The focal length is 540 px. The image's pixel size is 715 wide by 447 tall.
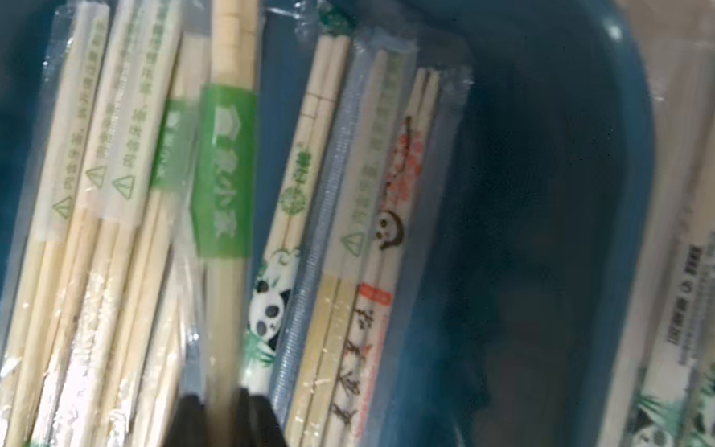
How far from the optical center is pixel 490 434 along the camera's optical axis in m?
0.148

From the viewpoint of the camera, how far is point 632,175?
11.6 centimetres

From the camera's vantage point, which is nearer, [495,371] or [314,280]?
[495,371]

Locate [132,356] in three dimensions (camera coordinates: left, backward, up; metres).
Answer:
(0.072, -0.170, -0.040)

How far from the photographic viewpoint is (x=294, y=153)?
0.167 metres

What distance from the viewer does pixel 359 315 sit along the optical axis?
17.5 centimetres

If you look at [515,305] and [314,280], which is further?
[314,280]

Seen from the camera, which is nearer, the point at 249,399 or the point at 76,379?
the point at 249,399

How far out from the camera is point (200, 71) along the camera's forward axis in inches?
6.14

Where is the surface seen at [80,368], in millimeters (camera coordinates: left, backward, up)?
(89, -167, -44)

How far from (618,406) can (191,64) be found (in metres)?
0.157

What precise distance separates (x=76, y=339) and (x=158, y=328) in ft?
0.090

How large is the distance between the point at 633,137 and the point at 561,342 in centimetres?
4.0

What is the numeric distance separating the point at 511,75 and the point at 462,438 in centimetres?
8.8

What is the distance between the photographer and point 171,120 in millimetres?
160

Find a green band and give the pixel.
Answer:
(223, 169)

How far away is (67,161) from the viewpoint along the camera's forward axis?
159mm

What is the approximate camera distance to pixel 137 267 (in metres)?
0.167
